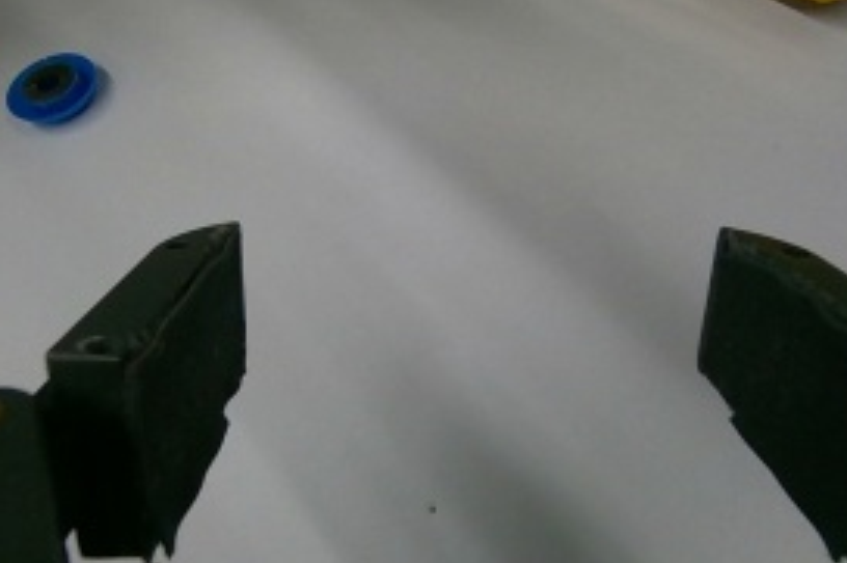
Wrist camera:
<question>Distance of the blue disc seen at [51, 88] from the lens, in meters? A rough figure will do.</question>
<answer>0.22 m</answer>
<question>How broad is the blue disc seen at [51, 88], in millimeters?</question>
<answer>28 mm</answer>
